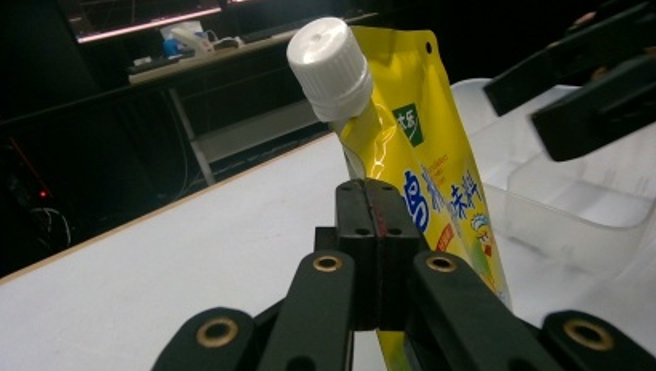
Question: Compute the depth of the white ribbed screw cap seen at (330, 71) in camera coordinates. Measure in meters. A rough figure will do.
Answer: The depth is 0.11 meters.

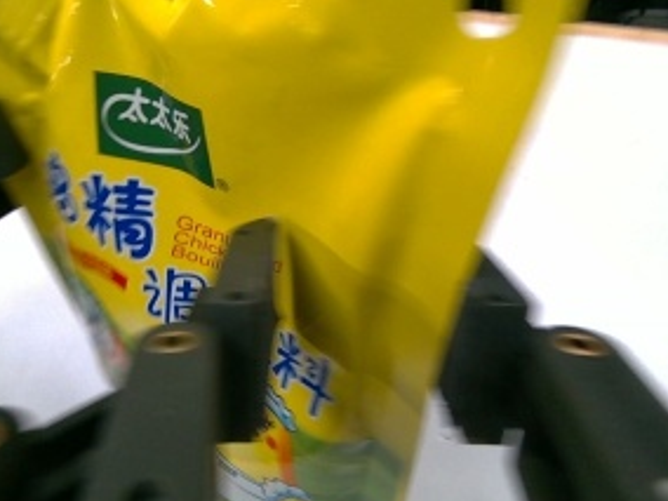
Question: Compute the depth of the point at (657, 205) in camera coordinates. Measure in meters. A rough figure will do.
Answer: The depth is 0.28 meters.

